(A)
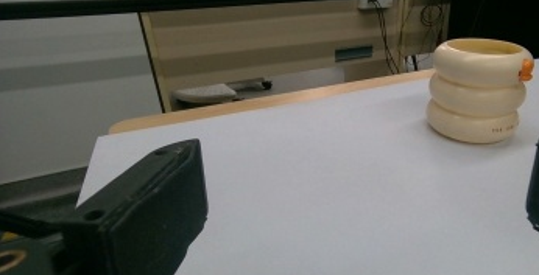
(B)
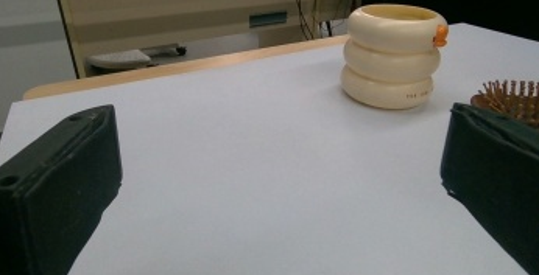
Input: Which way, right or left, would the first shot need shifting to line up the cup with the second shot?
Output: Left
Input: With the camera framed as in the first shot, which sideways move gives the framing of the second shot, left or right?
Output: Right
